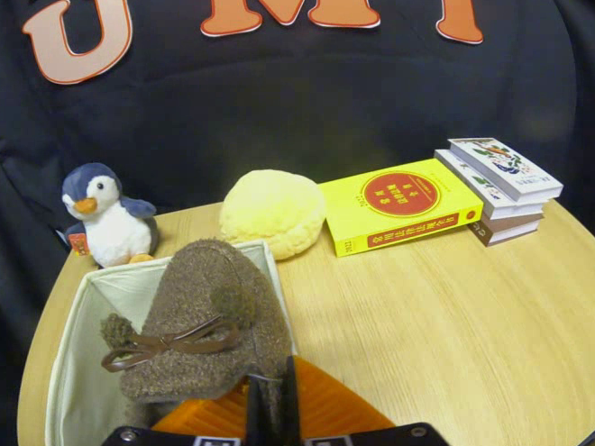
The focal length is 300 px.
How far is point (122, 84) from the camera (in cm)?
48.4
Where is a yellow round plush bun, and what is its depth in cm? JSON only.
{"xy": [271, 212], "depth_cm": 40.0}
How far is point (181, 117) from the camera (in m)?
0.560
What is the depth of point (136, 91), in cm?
50.2
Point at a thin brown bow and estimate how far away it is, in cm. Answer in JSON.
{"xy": [187, 344], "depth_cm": 11.9}
